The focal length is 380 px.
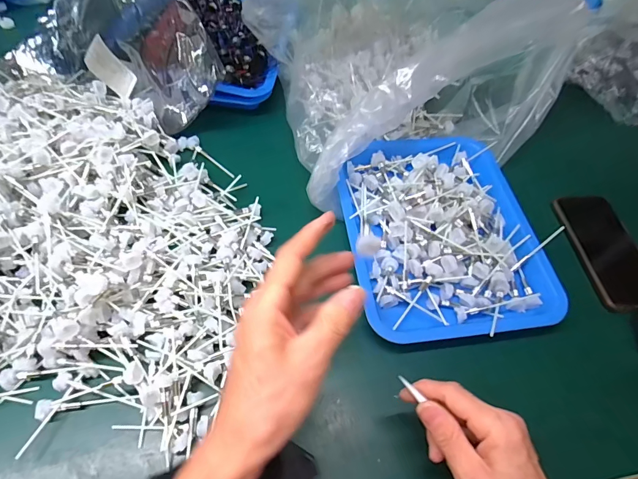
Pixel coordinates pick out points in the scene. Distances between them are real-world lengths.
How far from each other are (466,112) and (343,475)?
20.41 inches

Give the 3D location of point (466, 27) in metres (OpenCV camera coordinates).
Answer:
(0.180, -0.258, 0.488)

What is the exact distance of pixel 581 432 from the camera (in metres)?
0.400

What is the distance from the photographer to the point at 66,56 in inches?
23.51

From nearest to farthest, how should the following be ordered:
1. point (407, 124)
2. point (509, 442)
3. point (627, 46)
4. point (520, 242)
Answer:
point (509, 442) → point (520, 242) → point (407, 124) → point (627, 46)

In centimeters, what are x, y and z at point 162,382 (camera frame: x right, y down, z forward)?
(-13.9, 12.8, 33.0)

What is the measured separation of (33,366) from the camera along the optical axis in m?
0.355

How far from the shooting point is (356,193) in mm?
491

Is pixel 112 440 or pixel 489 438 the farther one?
pixel 112 440

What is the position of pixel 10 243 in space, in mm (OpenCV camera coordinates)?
(-319, 5, 387)

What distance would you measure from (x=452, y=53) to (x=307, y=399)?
18.49 inches

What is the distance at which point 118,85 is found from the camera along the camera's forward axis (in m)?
0.565

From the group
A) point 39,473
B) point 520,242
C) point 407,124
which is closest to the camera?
point 39,473

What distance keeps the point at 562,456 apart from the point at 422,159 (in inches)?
14.01

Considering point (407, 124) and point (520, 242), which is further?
point (407, 124)

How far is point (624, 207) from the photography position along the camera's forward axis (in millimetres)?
669

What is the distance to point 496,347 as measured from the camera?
1.415 feet

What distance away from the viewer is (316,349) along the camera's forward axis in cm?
21.2

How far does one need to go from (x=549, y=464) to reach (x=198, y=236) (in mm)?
452

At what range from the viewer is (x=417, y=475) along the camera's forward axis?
1.117 ft

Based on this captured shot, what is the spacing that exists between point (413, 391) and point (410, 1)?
0.597 m

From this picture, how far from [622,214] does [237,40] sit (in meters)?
0.715

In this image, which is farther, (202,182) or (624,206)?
(624,206)
